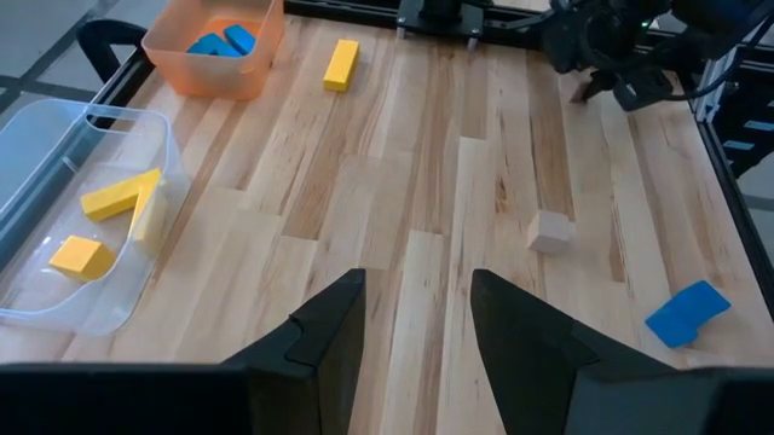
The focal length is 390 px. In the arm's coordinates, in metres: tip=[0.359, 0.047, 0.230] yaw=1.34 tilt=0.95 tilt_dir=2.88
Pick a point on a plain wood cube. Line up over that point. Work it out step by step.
Plain wood cube: pixel (552, 228)
Going straight down, the gripper lands at: (389, 416)
Offset right in the picture ≈ 0.155 m
Offset up in the picture ≈ 0.161 m
Picture right, in the arm's axes = (cos(yaw), sin(yaw)) = (cos(1.34), sin(1.34)) = (0.229, 0.973)
Picture up, in the arm's axes = (-sin(yaw), cos(yaw)) = (-0.973, 0.229)
Move = offset right * picture right + offset up * picture up = 0.155 * (0.229, 0.973) + 0.161 * (-0.973, 0.229) = (-0.121, 0.188) m
Target = tip + move = (0.359, 0.047) + (-0.121, 0.188) = (0.238, 0.235) m
Distance to move = sqrt((-0.121)^2 + 0.188^2) = 0.224 m
Lined up before the move (within 0.02 m)? 0.224 >= 0.02, so no
